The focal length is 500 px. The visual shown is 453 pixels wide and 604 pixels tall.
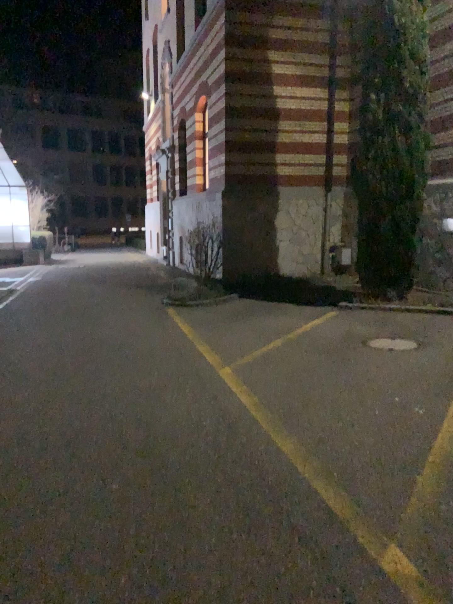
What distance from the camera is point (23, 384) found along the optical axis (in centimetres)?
490

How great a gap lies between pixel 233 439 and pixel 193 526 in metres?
1.08

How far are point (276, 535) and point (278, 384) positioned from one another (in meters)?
2.33

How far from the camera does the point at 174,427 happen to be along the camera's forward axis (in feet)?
12.7

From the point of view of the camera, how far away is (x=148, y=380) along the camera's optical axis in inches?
195

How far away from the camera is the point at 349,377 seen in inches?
194

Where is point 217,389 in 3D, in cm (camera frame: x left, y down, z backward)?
(8, 87, -468)

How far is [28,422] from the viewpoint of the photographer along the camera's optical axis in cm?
402

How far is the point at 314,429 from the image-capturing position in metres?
3.75

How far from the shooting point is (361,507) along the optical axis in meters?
2.71

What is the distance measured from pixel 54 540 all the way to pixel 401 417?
8.64ft

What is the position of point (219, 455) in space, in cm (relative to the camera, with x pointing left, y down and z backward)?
(4, 108, -338)

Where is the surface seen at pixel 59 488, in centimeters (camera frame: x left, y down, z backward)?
(99, 115, -299)

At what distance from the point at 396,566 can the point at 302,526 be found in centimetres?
50

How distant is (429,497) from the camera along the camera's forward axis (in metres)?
2.78

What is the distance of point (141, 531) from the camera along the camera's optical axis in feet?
8.39

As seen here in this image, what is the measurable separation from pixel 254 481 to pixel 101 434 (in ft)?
4.36
